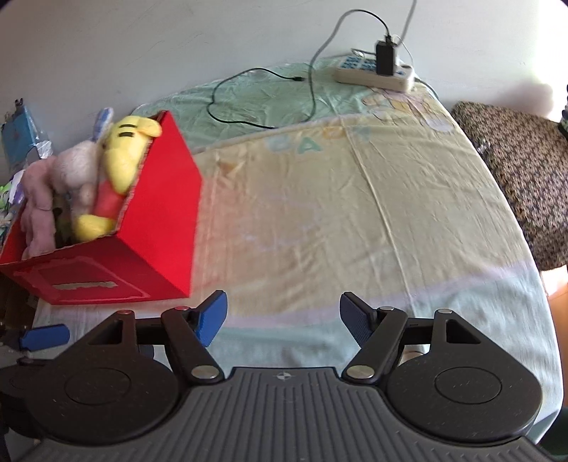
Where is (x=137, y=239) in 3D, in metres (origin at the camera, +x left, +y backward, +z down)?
(0.125, -0.200, 0.007)

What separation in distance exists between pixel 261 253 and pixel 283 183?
10.7 cm

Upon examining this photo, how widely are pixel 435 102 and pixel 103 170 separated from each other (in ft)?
1.804

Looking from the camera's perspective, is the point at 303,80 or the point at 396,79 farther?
the point at 303,80

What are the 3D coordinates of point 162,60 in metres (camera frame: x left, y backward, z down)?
(0.328, -0.542, -0.453)

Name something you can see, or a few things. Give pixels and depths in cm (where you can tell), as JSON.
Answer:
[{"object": "power strip", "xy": [376, 72], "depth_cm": 43.1}, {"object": "black cable", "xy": [246, 122]}]

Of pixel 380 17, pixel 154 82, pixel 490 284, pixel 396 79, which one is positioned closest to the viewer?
pixel 490 284

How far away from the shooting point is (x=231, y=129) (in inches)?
17.72

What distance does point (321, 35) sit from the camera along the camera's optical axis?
0.524m

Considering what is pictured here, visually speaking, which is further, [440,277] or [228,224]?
[228,224]

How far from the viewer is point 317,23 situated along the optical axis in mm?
496

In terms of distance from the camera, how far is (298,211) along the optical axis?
31.7cm

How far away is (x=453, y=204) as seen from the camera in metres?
0.282

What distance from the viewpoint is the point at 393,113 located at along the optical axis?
15.70 inches

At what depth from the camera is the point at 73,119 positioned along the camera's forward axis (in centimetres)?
61.8

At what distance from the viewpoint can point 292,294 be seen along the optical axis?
0.261m

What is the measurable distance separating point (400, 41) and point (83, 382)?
2.580 ft

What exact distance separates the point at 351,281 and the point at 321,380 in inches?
8.34
